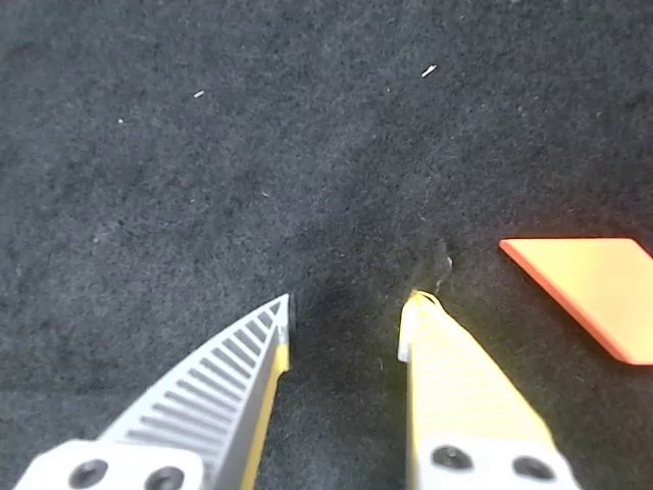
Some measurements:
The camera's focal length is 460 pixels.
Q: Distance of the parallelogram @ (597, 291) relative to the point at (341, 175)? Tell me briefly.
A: roughly 7.9cm
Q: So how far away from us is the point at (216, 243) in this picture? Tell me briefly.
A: Its depth is about 13.5cm.
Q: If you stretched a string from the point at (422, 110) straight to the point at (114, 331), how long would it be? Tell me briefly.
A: Approximately 11.0cm.
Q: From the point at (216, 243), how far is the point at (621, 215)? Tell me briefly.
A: Estimated: 11.7cm.
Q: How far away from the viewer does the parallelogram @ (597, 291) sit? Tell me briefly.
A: The camera is 13.0cm from the parallelogram @ (597, 291).
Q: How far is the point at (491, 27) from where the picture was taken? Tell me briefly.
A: About 13.3cm from the camera.
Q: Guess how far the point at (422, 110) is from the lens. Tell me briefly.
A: The point at (422, 110) sits about 13.3cm away.
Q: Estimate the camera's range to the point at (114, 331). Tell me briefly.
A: The depth is 13.6cm.
